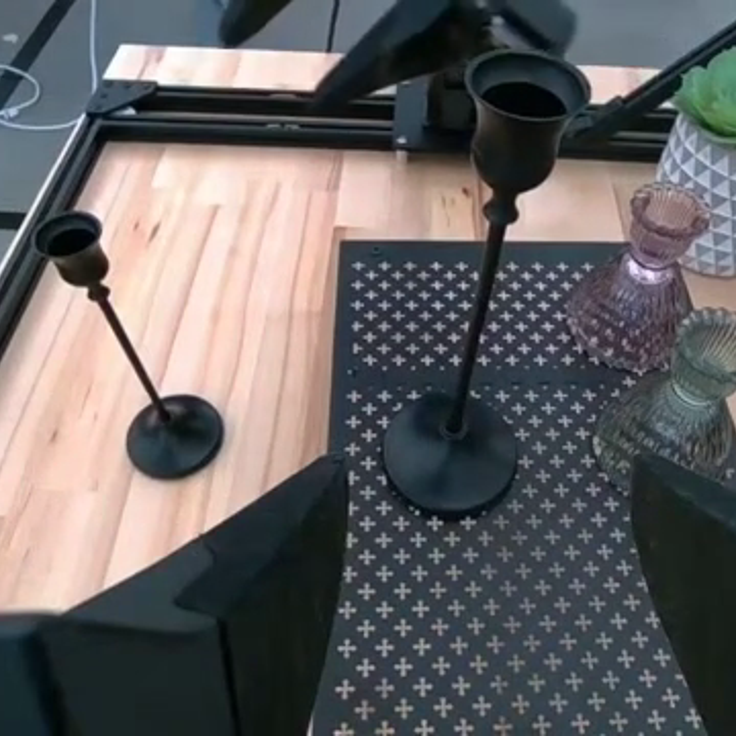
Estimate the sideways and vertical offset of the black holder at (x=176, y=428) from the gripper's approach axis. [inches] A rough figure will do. 8 in to the left; 6 in down
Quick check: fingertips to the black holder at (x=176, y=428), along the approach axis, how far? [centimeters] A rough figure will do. roughly 34 cm
